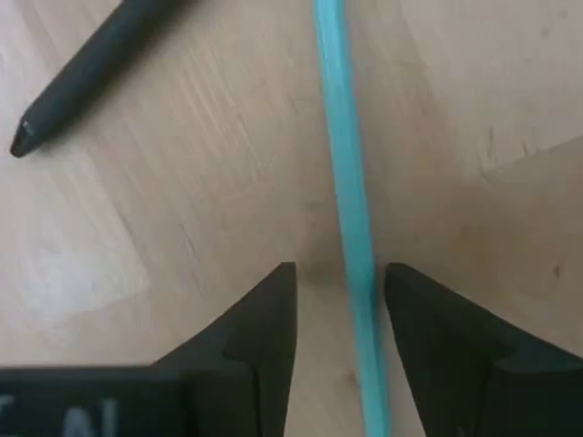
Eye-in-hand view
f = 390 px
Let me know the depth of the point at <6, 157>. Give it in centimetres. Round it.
Depth: 11 cm.

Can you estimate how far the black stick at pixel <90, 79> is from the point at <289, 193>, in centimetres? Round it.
It comes to 6 cm.

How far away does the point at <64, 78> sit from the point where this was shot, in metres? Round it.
It's 0.10 m away.

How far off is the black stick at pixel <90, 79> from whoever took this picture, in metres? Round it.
It's roughly 0.10 m from the lens.

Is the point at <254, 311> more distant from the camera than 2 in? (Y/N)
Y

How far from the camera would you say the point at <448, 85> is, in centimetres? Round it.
It's about 9 cm away.

